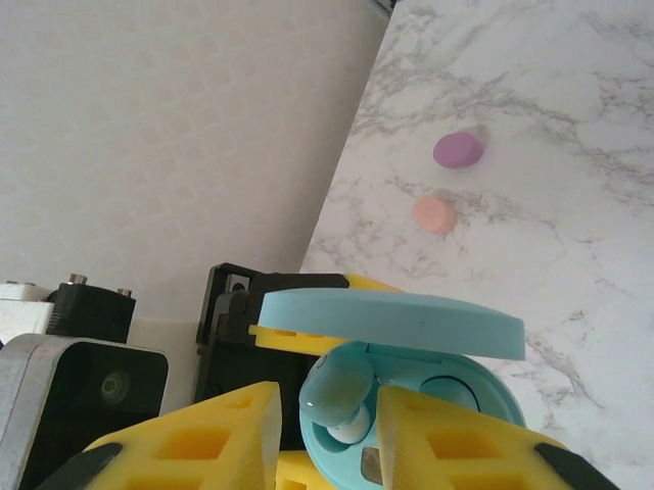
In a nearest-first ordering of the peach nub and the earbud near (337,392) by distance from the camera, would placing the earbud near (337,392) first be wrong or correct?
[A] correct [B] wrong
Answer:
[A]
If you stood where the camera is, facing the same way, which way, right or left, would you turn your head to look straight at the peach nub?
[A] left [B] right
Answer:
[B]
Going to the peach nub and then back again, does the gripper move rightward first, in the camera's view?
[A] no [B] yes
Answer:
[B]
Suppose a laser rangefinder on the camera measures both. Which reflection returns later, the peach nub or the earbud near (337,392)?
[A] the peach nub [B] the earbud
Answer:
[A]
